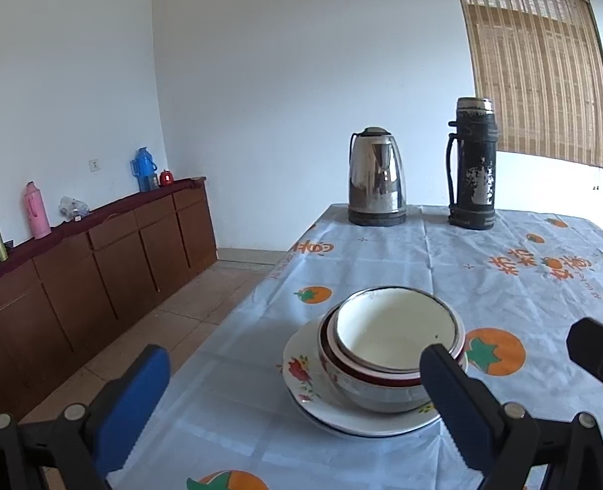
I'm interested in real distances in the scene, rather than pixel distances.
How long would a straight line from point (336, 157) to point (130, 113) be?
The vector from point (336, 157) to point (130, 113) has a length of 178 cm.

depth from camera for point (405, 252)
The camera is separated from point (405, 252) by 58 cm.

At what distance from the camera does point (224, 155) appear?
The distance from the camera to point (224, 155) comes out to 237 cm.

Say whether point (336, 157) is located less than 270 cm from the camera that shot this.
yes

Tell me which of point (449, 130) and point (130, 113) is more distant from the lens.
Checking point (449, 130) against point (130, 113), the farther from the camera turns out to be point (130, 113).

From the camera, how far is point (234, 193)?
The image puts point (234, 193) at a depth of 247 cm.

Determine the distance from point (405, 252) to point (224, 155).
The vector from point (405, 252) to point (224, 155) has a length of 212 cm.

